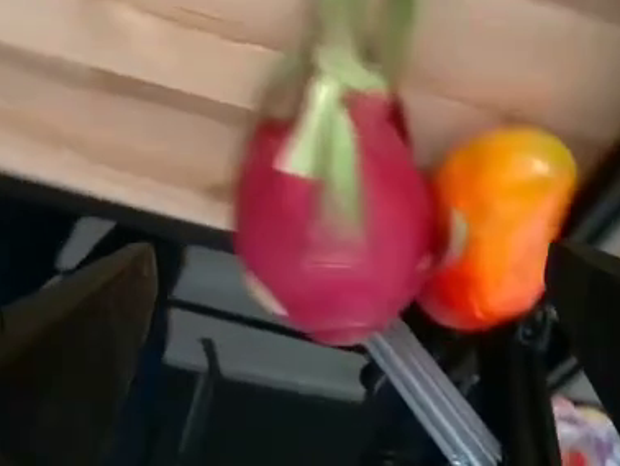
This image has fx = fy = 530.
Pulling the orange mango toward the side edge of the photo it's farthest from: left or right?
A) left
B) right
A

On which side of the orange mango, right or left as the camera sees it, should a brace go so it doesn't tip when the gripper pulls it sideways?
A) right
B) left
B

